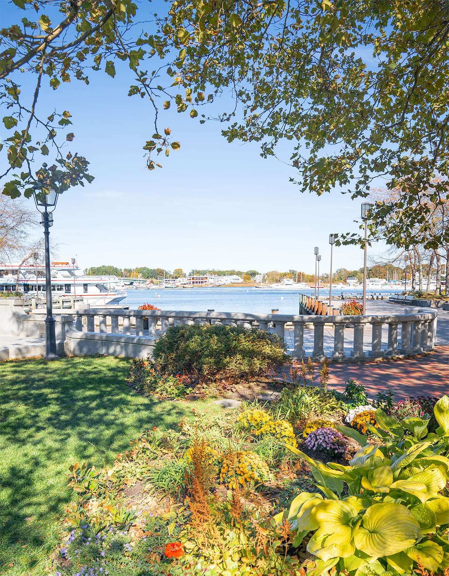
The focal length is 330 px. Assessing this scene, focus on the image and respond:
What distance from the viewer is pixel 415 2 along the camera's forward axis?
15.5 feet

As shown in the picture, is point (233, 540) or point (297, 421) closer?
point (233, 540)

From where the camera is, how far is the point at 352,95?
424 centimetres

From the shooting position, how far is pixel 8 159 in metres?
2.65

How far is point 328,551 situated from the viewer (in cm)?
151

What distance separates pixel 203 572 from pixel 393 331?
24.5 feet

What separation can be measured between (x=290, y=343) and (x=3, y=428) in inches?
336

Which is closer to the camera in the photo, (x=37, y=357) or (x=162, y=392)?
(x=162, y=392)

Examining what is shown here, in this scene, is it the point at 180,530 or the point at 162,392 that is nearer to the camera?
the point at 180,530

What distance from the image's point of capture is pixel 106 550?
2.39 m

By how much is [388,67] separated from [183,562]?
5.49m

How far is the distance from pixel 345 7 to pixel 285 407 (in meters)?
4.76

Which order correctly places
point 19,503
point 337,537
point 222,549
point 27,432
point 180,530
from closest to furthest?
point 337,537 < point 222,549 < point 180,530 < point 19,503 < point 27,432

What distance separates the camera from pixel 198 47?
482 cm

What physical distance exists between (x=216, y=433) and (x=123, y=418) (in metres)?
1.58

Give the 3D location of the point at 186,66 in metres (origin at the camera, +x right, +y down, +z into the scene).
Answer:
(-0.60, -3.46, 5.19)

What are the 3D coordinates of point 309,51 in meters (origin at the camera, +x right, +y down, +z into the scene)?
(1.44, -4.02, 5.66)

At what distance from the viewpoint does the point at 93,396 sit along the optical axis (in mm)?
5551

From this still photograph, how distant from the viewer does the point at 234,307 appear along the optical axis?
40.3 m

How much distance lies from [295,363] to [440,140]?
15.7 feet

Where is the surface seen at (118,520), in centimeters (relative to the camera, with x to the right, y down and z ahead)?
(-85, 188, 268)

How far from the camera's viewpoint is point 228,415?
15.0ft

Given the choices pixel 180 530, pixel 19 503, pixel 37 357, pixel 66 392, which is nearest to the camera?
pixel 180 530
